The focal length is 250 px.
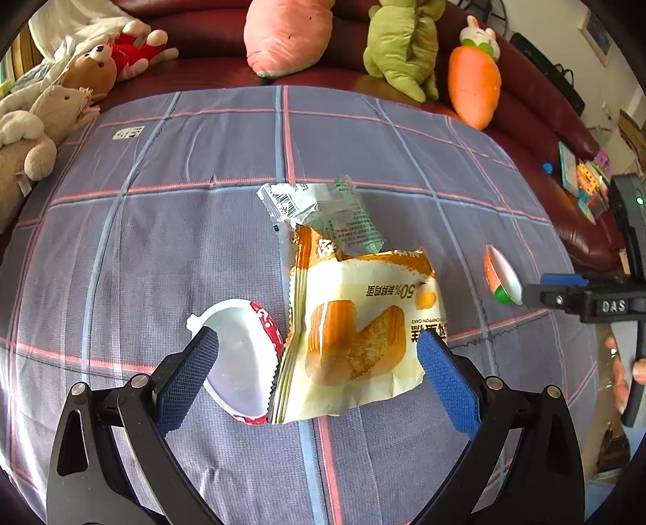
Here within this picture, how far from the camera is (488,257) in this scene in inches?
8.08

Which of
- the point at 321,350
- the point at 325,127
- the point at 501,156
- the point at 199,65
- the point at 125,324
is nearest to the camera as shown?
the point at 321,350

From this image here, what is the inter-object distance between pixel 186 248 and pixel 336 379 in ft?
0.476

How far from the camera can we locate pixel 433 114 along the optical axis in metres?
0.401

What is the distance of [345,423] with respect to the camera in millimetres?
137

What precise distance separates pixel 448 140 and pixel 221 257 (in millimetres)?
422

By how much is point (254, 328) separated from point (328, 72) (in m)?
0.732

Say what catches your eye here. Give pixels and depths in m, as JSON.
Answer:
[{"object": "cake wrapper", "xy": [359, 335], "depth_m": 0.122}]

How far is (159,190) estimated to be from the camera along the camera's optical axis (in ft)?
0.648

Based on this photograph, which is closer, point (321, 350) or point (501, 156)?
point (321, 350)

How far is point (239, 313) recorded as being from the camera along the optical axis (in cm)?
14.1

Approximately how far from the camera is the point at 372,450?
0.129m

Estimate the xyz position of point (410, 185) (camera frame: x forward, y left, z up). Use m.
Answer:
(0.263, -0.110, 0.089)

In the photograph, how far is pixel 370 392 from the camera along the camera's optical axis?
128mm

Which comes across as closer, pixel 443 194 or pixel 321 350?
pixel 321 350

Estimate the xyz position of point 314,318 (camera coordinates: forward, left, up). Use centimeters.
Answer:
(12.2, 0.1, -2.7)

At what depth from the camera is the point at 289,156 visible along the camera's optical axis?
0.248 meters

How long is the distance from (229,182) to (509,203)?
41.9 cm
